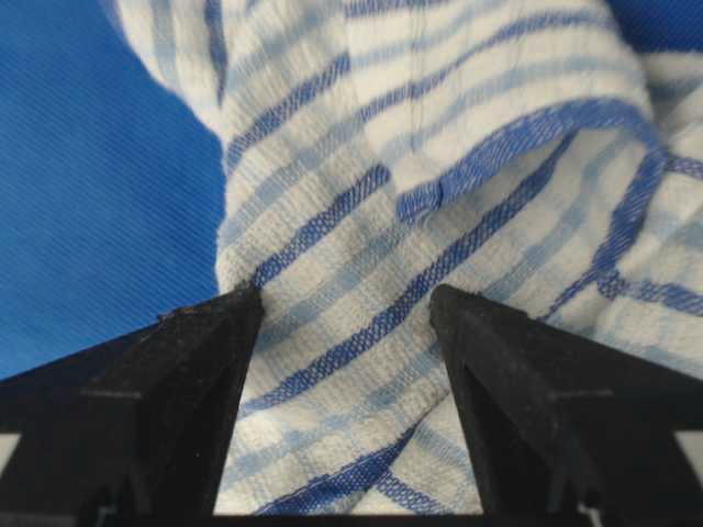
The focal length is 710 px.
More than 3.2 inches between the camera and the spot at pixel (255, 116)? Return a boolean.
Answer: True
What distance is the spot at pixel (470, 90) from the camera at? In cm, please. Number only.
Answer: 14.9
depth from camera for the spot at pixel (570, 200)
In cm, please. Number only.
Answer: 16.0
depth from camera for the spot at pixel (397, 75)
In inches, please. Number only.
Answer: 6.3
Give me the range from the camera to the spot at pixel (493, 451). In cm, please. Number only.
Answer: 12.8
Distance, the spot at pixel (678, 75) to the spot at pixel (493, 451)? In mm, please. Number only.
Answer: 102
